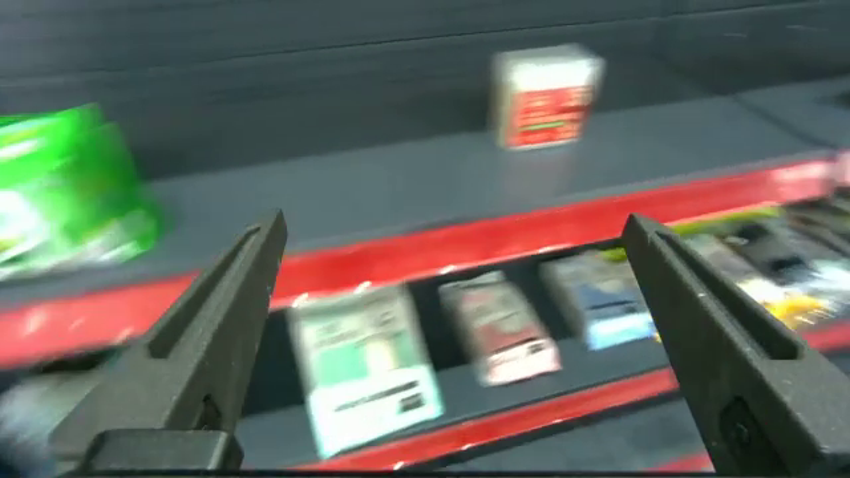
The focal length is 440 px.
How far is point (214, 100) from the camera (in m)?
0.57
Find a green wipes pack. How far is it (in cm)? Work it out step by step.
Pixel: (81, 219)
Edge pixels: (62, 112), (83, 266)
Apparent size = sqrt((83 - 62)**2 + (266 - 112)**2) = 155 px
Physical size ~ 11.9 cm
Depth = focal length * physical size / apparent size = 440 * 11.9 / 155 = 33.8 cm
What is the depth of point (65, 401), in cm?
55.1
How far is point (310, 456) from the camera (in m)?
0.68
